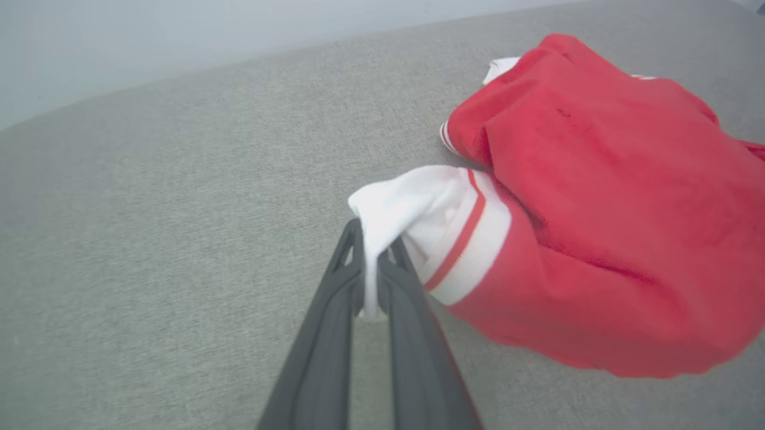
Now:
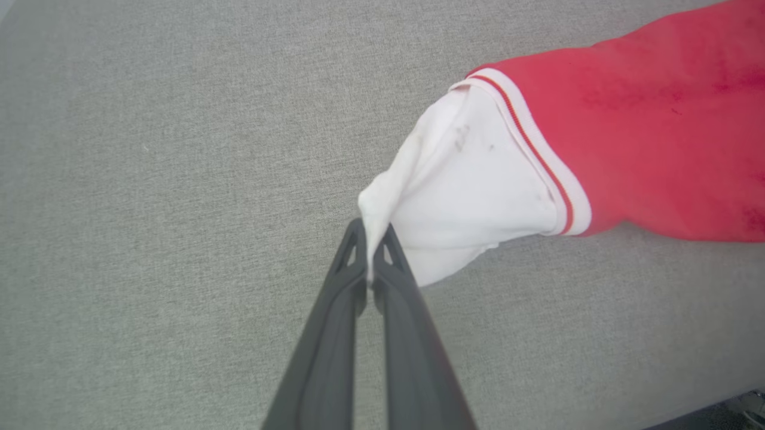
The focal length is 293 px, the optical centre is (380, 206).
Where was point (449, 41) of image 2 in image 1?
[338, 193]
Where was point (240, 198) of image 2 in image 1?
[100, 402]
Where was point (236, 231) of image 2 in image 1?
out of view
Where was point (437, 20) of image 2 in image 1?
[327, 172]
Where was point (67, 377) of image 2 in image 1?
out of view
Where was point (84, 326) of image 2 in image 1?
out of view
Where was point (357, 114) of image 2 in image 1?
[235, 288]
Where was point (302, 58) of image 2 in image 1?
[187, 226]
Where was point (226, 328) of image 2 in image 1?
out of view
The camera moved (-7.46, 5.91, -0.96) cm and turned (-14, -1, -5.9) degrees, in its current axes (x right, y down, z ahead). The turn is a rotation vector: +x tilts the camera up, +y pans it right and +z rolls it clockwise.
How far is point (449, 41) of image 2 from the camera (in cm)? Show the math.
In image 1: (338, 193)
Lens distortion: small
Without the rotation = (338, 193) rotated by (14, 1, 5.9) degrees = (347, 115)
Disparity in x = 347 − 449 = -102 px
Pixels from centre = 347 − 380 = -33 px
Depth = (focal length × move right − pixels from centre × move ahead) ÷ disparity = (293 × (-7.46) − (-33) × (-0.96)) ÷ (-102) = (-2185.78 − 31.68) ÷ (-102) = -2217.46 ÷ (-102) = 21.7 cm
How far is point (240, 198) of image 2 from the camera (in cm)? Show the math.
In image 1: (100, 402)
Lens distortion: too large to triangulate
Estimated depth ≈ 18.6 cm
